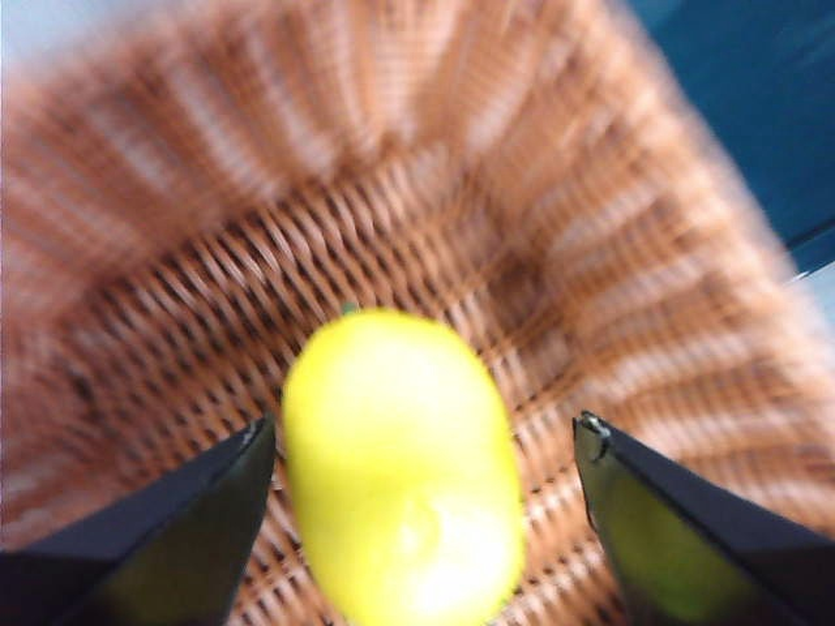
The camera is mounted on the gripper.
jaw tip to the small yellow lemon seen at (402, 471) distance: 1.3 centimetres.
